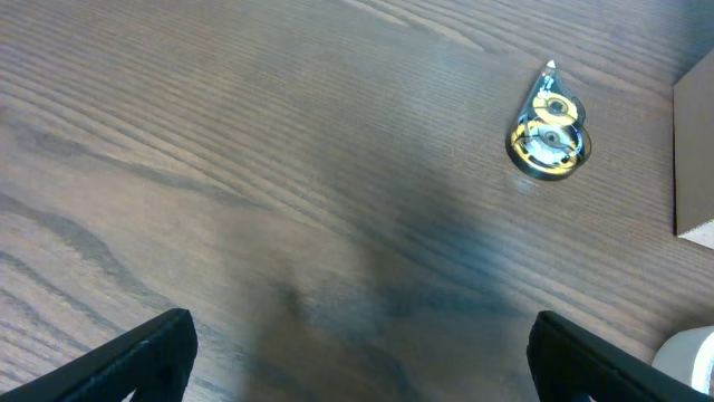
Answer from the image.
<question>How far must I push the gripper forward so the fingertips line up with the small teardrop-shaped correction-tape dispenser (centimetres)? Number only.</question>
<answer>14.2</answer>
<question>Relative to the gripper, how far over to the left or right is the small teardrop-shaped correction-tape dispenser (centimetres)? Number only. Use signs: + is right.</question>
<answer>11.4</answer>
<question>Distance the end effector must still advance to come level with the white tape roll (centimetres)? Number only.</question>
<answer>4.0</answer>
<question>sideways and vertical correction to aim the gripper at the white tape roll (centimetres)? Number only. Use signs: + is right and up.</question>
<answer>[14.2, -5.6]</answer>
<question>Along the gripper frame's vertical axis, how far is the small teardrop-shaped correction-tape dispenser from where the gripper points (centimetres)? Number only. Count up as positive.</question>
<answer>1.0</answer>
